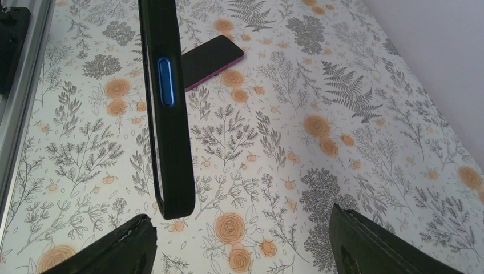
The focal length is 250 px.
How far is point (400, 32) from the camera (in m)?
0.545
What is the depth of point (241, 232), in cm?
32.1
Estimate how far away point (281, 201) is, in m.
0.348
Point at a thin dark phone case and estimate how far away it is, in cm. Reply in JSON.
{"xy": [160, 34], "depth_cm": 9.2}
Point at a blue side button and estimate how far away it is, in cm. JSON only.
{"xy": [166, 93], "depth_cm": 9.0}
